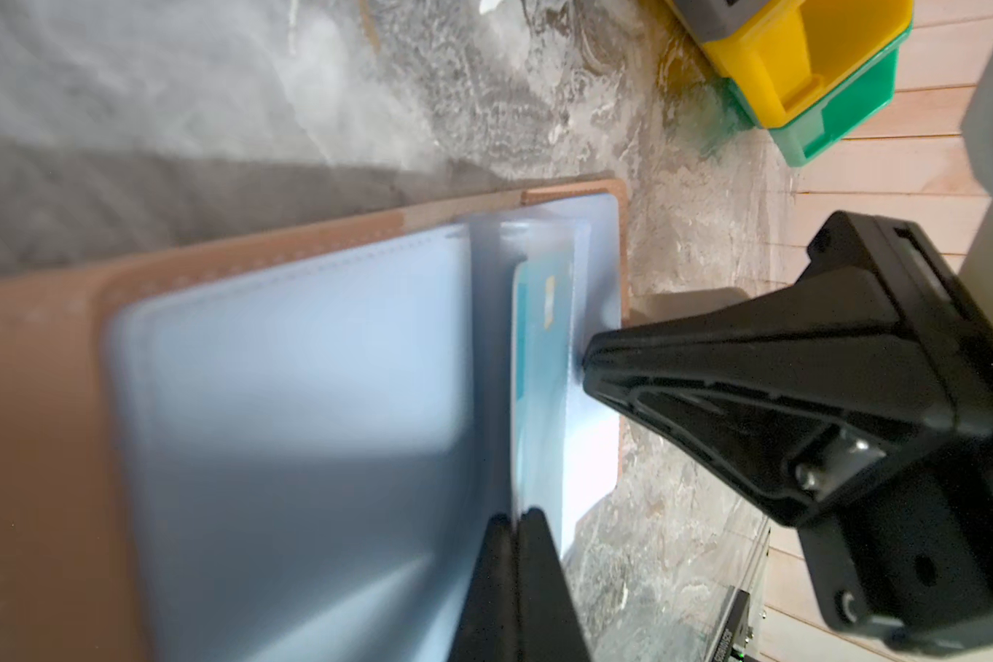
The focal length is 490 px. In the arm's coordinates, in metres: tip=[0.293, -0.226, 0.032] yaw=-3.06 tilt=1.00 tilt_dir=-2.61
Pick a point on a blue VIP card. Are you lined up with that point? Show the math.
Blue VIP card: pixel (536, 411)
Going straight down, the gripper lands at: (469, 525)
Gap right in the picture ≈ 0.015 m
Gap up in the picture ≈ 0.019 m
Picture right, in the arm's axes = (cos(yaw), sin(yaw)) = (cos(-3.06), sin(-3.06)) = (-0.997, -0.082)
Picture up, in the arm's axes = (-sin(yaw), cos(yaw)) = (0.082, -0.997)
Move = gap right × picture right + gap up × picture up = 0.015 × (-0.997, -0.082) + 0.019 × (0.082, -0.997) = (-0.013, -0.020) m
Goal = tip + move = (0.293, -0.226) + (-0.013, -0.020) = (0.280, -0.246) m
Length of the move = √((-0.013)² + (-0.020)²) = 0.024 m
Lined up (within 0.02 m)? 0.024 ≥ 0.02, so no
